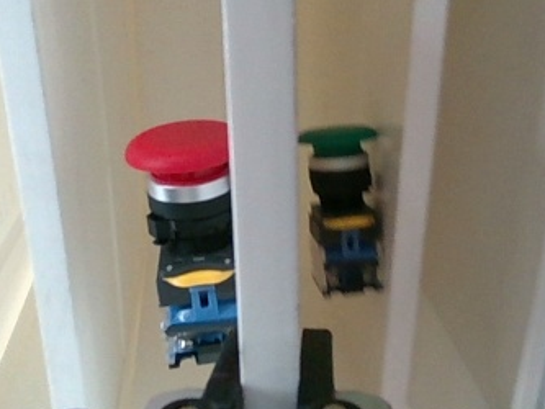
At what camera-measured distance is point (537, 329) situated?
0.919 feet

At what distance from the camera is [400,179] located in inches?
9.35

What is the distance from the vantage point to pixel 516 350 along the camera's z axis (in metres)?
0.304

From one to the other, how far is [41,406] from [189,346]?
0.176m

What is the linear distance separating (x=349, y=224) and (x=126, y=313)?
12.1 centimetres

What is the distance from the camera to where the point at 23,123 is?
0.667ft

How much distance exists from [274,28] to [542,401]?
25.6 cm

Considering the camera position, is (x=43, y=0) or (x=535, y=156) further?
(x=535, y=156)

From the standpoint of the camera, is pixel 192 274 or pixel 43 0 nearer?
pixel 43 0

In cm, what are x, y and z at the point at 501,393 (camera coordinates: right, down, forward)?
(11.5, 9.5, 31.9)

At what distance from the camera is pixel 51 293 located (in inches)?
9.08

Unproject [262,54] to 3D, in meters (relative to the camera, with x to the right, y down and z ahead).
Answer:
(-0.002, -0.026, 0.109)

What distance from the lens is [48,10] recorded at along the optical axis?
0.204 meters

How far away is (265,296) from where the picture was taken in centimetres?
12.7

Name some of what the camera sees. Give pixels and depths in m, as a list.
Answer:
- green-capped button (337,208): 0.306 m

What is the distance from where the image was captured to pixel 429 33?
0.703 ft

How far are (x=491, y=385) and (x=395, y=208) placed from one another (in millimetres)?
140
